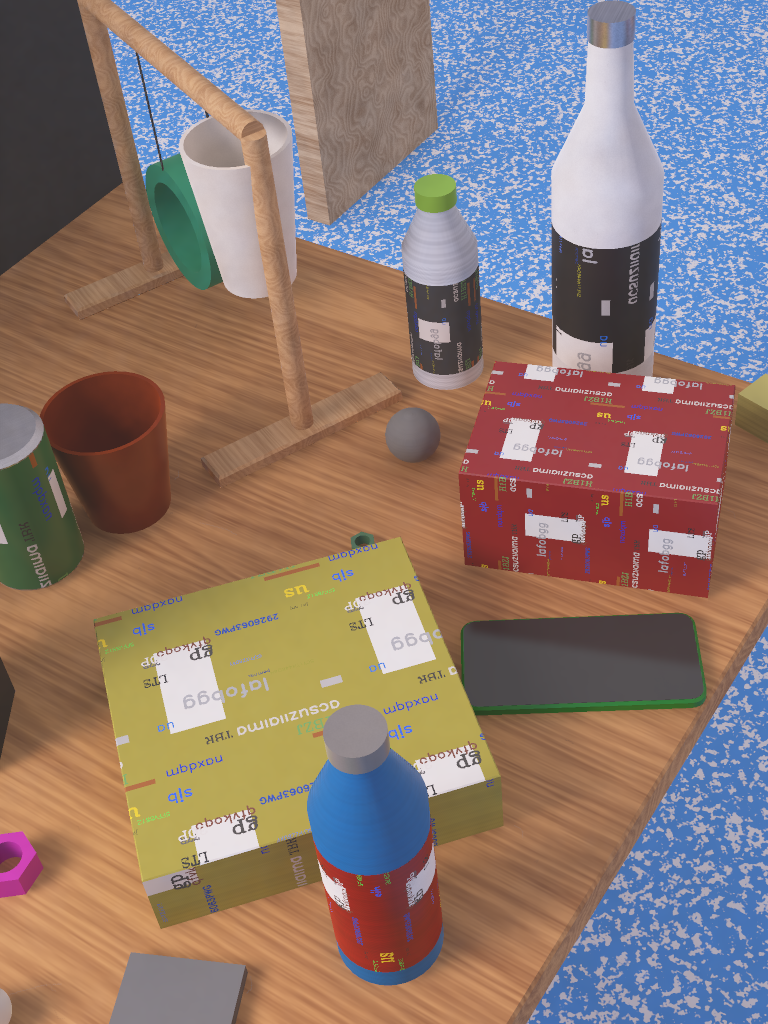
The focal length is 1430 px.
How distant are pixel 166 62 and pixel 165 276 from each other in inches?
11.34

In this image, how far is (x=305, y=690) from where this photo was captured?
0.85 meters

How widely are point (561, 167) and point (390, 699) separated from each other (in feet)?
1.24

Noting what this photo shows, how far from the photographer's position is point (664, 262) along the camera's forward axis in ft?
8.43

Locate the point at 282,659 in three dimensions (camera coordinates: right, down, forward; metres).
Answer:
(-0.062, 0.090, 0.870)

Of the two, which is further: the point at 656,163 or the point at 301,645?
the point at 656,163

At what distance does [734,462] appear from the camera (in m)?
1.03

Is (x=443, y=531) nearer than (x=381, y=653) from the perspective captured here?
No

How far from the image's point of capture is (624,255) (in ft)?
3.20

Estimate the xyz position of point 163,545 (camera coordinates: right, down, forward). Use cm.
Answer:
(-15.7, 2.4, 102.1)

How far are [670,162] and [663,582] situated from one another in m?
2.03

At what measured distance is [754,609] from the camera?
3.059ft

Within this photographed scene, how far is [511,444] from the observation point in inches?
36.76

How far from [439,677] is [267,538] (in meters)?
0.22

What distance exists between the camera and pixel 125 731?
2.762 feet

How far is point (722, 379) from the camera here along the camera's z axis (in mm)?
1094

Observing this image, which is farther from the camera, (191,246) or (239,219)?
(191,246)
